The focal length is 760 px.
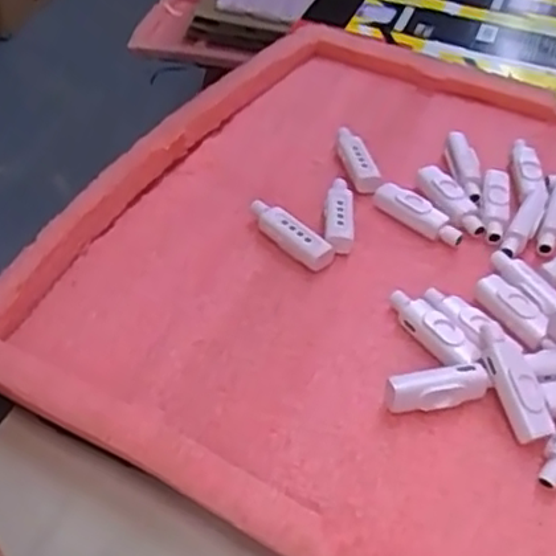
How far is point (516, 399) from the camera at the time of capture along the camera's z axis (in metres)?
0.33

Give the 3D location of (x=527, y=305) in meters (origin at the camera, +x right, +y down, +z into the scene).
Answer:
(0.123, 0.014, 0.378)

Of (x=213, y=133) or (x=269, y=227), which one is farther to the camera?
(x=213, y=133)

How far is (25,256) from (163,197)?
10.0 centimetres

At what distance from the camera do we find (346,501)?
30.6cm

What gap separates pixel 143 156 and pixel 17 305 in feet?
0.42

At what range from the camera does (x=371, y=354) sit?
0.37 m

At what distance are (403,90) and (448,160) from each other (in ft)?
0.28

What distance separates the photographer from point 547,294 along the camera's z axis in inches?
15.07

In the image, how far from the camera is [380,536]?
29.5 cm

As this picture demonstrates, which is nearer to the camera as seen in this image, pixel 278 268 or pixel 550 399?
pixel 550 399

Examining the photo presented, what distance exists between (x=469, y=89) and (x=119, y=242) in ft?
0.90

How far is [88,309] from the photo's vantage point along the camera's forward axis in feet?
1.22

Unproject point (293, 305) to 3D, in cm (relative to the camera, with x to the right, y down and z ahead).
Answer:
(0.8, 1.4, 38.8)

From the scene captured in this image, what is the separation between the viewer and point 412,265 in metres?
0.41

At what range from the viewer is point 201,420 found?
0.32 m

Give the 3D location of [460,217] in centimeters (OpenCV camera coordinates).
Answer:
(10.3, -3.4, 43.6)

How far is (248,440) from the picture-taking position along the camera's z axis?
322 millimetres

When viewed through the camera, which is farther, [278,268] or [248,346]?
[278,268]

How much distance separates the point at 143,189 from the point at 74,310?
9.8 centimetres

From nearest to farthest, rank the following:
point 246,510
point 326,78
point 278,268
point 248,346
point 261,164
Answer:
point 246,510 < point 248,346 < point 278,268 < point 261,164 < point 326,78

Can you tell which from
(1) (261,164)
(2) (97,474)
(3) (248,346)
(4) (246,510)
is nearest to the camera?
(4) (246,510)

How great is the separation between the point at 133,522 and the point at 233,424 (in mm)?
59
